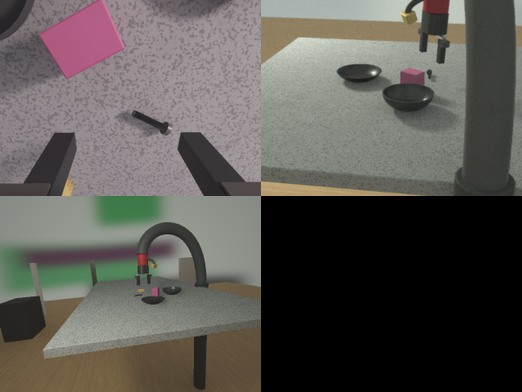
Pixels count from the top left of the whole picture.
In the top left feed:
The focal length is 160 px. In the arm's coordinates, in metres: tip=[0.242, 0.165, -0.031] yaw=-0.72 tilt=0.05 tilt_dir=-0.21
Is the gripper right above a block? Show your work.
Block: pixel (83, 39)
Spot straight below the gripper: (119, 105)
Offset right in the picture ≈ -0.029 m
Offset up in the picture ≈ 0.068 m
Picture right, in the arm's axes = (cos(yaw), sin(yaw)) = (cos(-0.72), sin(-0.72)) = (0.752, -0.659)
Picture up, in the arm's axes = (-sin(yaw), cos(yaw)) = (0.659, 0.752)
Move = offset right × picture right + offset up × picture up = -0.029 × (0.752, -0.659) + 0.068 × (0.659, 0.752) = (0.023, 0.070) m
Goal = tip + move = (0.242, 0.165) + (0.023, 0.070) = (0.265, 0.235) m
Distance to move = √(0.023² + 0.070²) = 0.074 m
Lined up (within 0.02 m)? 0.074 ≥ 0.02, so no
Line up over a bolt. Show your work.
Bolt: pixel (163, 127)
Spot straight below the gripper: (119, 105)
Offset right in the picture ≈ 0.050 m
Offset up in the picture ≈ -0.023 m
Picture right, in the arm's axes = (cos(yaw), sin(yaw)) = (cos(-0.72), sin(-0.72)) = (0.752, -0.659)
Picture up, in the arm's axes = (-sin(yaw), cos(yaw)) = (0.659, 0.752)
Move = offset right × picture right + offset up × picture up = 0.050 × (0.752, -0.659) + (-0.023) × (0.659, 0.752) = (0.022, -0.050) m
Goal = tip + move = (0.242, 0.165) + (0.022, -0.050) = (0.264, 0.115) m
Distance to move = √(0.022² + (-0.050)²) = 0.055 m
Lined up before the move (within 0.02 m)? 0.055 ≥ 0.02, so no
